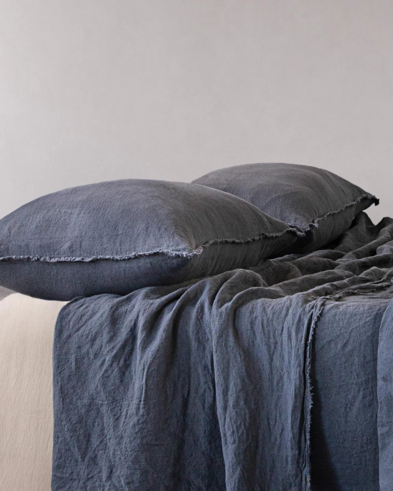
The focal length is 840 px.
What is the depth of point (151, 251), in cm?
192.5
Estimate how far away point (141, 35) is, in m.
3.736
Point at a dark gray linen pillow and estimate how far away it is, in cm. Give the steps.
Pixel: (296, 198)
Opposite edges: (195, 179), (377, 204)
Span in pixels = sqrt((377 - 195)^2 + (204 - 179)^2) = 184 px
Actual span: about 58.0 cm
Distance = focal length * actual span / span in pixels = 840 * 58.0 / 184 = 264.8 cm
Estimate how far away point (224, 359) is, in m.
1.762
